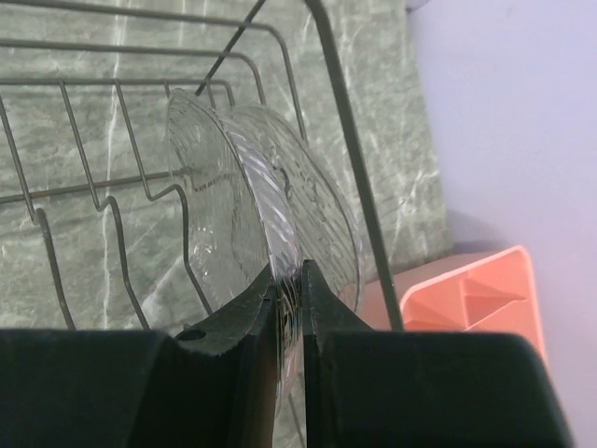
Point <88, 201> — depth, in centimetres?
It's roughly 22.8 cm from the lens.
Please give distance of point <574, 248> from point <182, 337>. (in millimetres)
453 mm or so.
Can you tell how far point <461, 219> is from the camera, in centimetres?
That's 48.6 cm.
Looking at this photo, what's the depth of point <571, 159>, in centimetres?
Around 38.3 cm.
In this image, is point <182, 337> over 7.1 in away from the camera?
nope
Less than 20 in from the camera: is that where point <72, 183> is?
yep
